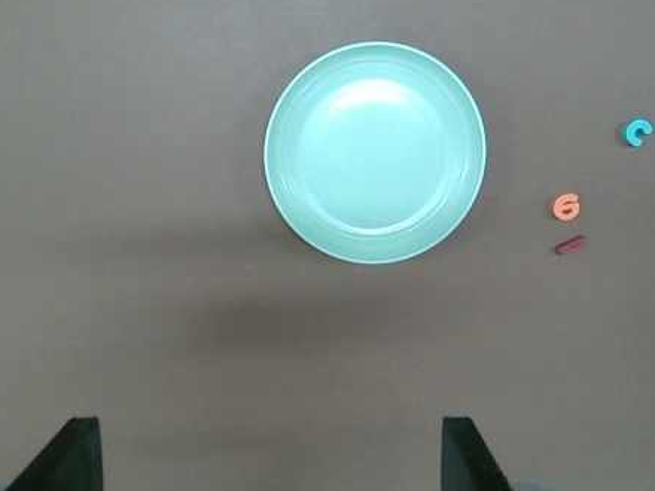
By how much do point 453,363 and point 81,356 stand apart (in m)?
0.370

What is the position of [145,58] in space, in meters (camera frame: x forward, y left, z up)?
(0.505, 0.164, 0.168)

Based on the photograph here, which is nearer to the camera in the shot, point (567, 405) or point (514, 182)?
point (514, 182)

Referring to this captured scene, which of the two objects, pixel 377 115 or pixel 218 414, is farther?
pixel 218 414

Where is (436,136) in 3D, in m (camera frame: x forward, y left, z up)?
(0.529, -0.100, 0.101)

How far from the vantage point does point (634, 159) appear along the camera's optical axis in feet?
1.814

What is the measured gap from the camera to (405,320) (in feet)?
1.895

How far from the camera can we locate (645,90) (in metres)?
0.538

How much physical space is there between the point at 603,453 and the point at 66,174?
2.009ft

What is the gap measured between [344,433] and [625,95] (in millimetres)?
428

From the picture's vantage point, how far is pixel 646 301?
1.929 ft

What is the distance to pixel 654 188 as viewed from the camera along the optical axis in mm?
561

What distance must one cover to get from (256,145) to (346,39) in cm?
12.5

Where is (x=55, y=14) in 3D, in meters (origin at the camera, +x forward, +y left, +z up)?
(0.491, 0.241, 0.206)

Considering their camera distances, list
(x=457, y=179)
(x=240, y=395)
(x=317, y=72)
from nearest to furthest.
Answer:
(x=317, y=72)
(x=457, y=179)
(x=240, y=395)

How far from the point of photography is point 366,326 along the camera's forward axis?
577 mm

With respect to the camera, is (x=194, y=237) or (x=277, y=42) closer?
(x=277, y=42)

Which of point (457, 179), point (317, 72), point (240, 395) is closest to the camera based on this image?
point (317, 72)

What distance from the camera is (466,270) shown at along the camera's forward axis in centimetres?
56.9

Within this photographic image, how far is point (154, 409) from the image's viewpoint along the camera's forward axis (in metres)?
0.585

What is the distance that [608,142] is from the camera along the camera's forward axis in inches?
21.55

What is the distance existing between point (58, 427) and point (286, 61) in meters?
0.428

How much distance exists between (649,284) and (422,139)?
277 mm
